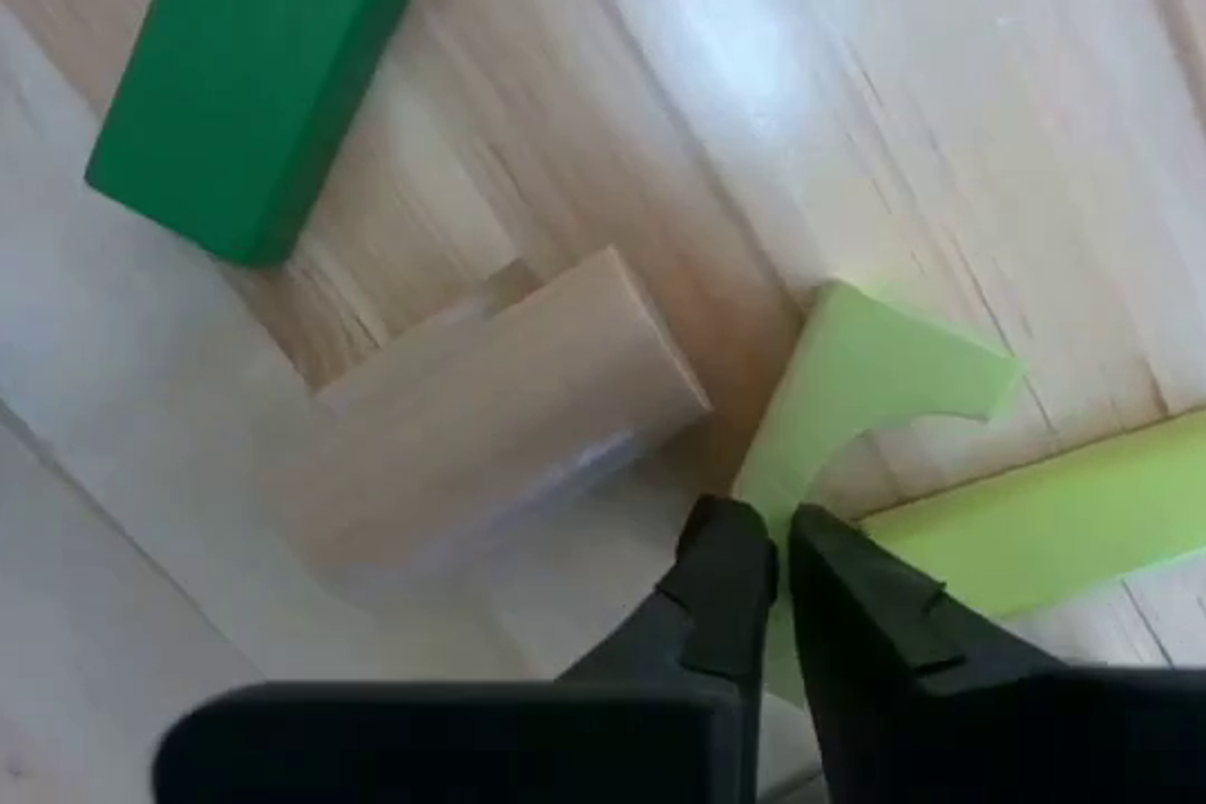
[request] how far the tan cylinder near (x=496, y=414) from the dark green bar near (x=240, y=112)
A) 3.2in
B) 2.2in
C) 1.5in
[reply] B
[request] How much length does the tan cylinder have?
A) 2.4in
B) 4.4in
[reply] A
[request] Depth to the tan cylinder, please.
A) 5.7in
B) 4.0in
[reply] B
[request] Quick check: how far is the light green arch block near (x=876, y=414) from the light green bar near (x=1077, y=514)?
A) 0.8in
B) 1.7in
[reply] B
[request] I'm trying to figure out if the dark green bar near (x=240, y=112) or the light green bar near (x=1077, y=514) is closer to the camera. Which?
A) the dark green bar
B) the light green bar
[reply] A
